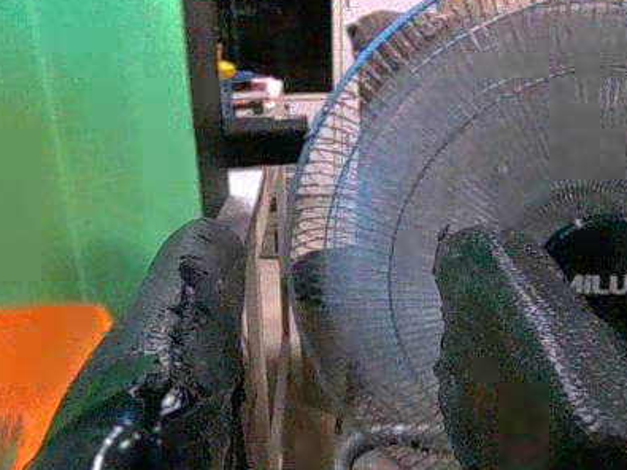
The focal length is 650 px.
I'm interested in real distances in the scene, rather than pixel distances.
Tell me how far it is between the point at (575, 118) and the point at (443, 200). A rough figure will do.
4 in

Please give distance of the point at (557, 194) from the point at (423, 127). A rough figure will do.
4 in

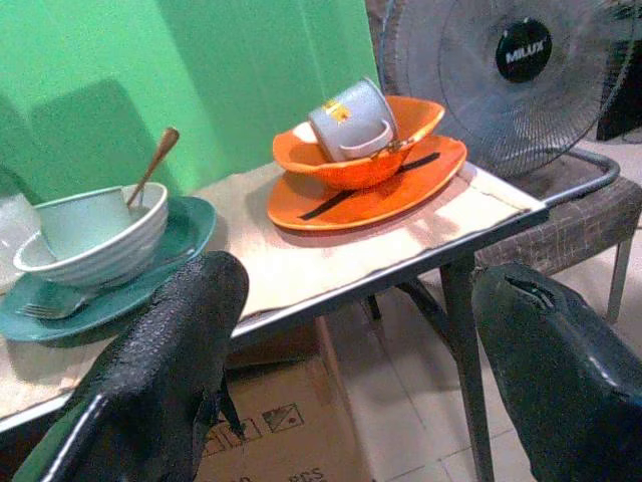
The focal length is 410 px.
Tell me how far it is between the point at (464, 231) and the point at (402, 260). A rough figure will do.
2 in

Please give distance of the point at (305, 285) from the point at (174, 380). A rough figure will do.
11 in

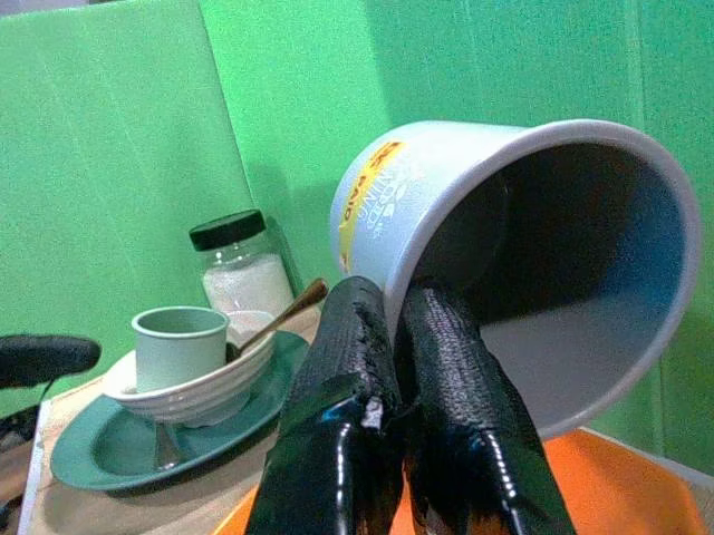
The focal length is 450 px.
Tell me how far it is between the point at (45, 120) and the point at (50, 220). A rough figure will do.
5 in

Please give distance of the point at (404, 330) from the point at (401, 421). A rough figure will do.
1 in

